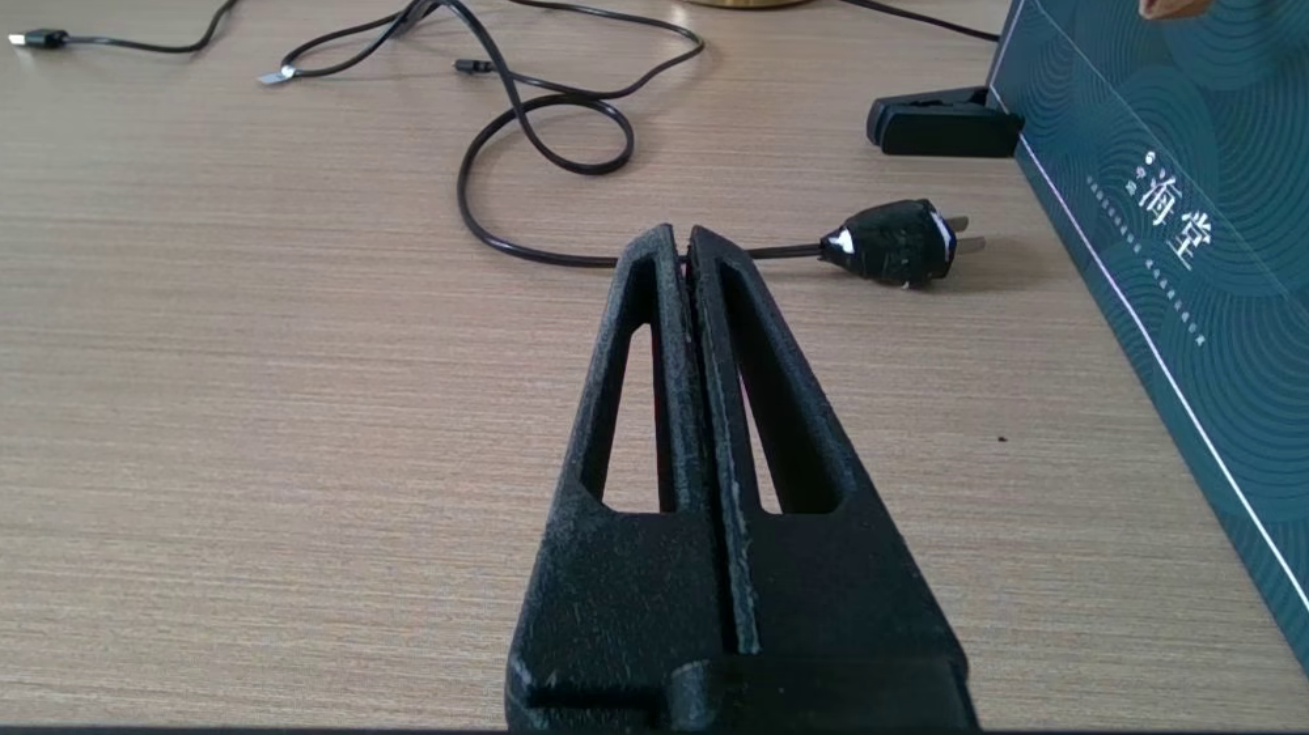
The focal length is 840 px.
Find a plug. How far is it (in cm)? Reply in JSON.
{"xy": [896, 242], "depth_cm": 29.2}
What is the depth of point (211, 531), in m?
0.222
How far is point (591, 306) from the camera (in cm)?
29.2
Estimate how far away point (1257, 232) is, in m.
0.220
